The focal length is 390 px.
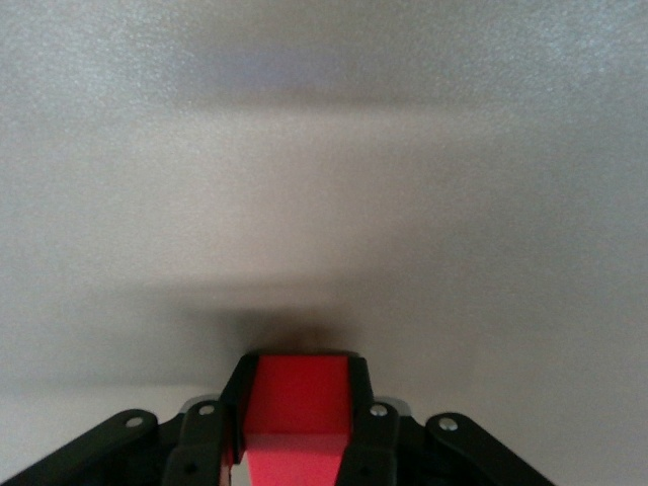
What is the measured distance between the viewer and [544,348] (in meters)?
0.152

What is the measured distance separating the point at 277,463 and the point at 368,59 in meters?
0.128

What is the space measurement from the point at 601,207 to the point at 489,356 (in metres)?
0.067

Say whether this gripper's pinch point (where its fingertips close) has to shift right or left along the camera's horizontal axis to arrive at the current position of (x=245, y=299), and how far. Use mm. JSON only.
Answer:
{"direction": "left", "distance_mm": 19}

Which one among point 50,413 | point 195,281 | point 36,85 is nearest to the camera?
point 36,85

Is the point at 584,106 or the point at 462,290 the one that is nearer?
the point at 584,106

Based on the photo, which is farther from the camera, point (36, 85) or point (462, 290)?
point (462, 290)

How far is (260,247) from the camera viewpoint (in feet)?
0.432

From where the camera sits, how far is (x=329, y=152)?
0.118m

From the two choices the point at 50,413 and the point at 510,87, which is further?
the point at 50,413

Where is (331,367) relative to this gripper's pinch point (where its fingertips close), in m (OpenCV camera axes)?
(0.012, -0.018, -0.020)

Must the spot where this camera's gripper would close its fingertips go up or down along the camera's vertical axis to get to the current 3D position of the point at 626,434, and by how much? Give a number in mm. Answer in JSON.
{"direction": "down", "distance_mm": 21}

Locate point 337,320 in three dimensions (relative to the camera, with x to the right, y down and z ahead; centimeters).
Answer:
(0.4, 2.7, 14.5)

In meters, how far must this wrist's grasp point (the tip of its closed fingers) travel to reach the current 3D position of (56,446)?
0.113

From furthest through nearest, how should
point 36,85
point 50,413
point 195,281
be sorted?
1. point 50,413
2. point 195,281
3. point 36,85

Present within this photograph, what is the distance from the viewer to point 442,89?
0.111 meters

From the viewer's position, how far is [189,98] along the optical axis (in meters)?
0.111

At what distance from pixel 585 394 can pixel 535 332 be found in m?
0.043

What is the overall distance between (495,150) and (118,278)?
0.431 ft

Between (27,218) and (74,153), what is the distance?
2.9 cm

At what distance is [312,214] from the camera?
0.127 meters

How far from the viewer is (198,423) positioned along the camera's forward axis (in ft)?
0.359

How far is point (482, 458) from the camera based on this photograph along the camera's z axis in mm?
95

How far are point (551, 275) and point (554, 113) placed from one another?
5.6 cm

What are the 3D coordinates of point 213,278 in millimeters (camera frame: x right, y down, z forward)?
(-40, 11, 137)

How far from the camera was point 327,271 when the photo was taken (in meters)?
0.136

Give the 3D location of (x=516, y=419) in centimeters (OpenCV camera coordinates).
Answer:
(8.2, 7.4, 16.7)
